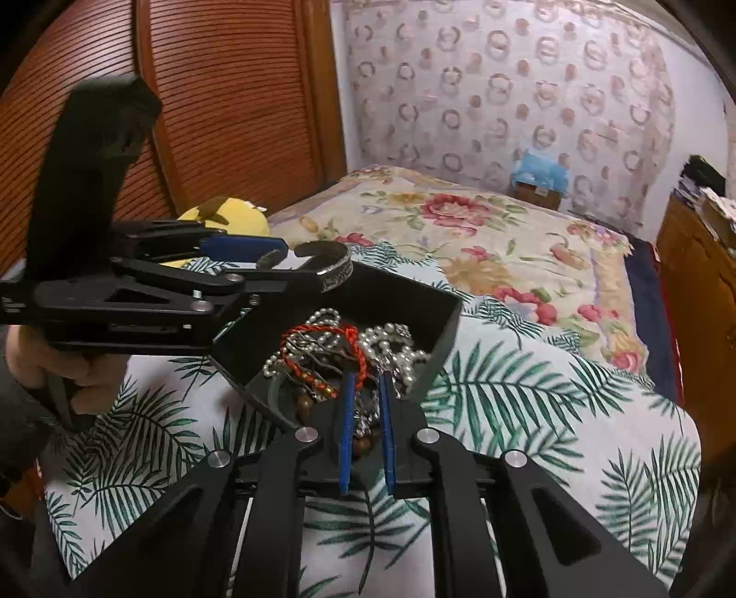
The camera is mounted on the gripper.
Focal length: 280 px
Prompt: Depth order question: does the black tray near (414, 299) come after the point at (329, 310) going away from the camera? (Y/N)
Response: N

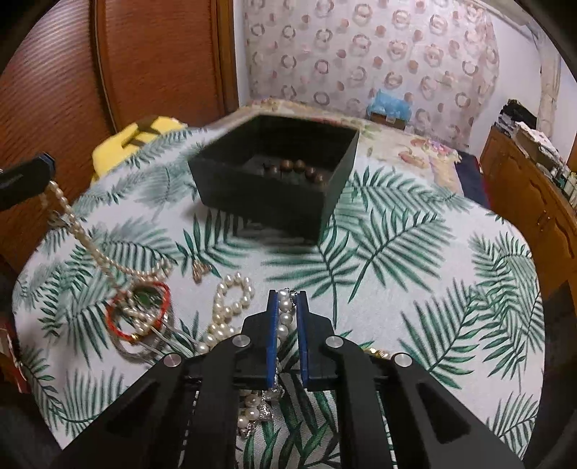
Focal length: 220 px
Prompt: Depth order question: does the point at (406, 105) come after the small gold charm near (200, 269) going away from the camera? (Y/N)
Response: Y

